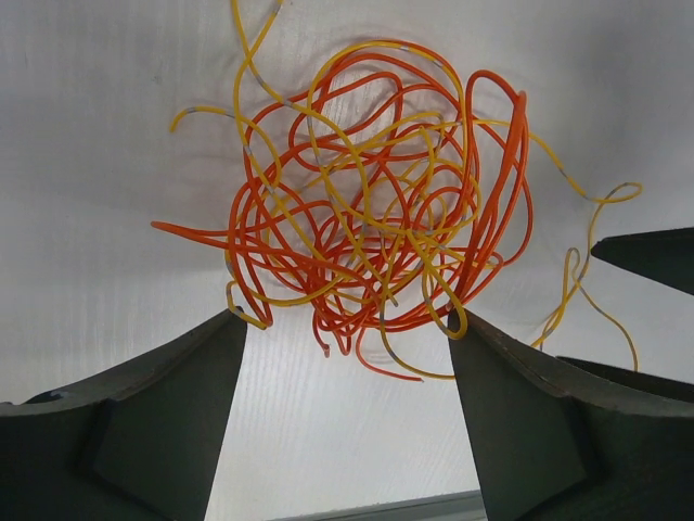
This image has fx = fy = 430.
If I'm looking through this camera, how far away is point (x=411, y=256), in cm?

18.5 centimetres.

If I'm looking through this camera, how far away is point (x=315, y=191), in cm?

16.7 centimetres.

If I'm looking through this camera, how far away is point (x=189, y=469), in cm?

10.1 centimetres.

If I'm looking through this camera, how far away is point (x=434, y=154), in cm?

17.1 centimetres.

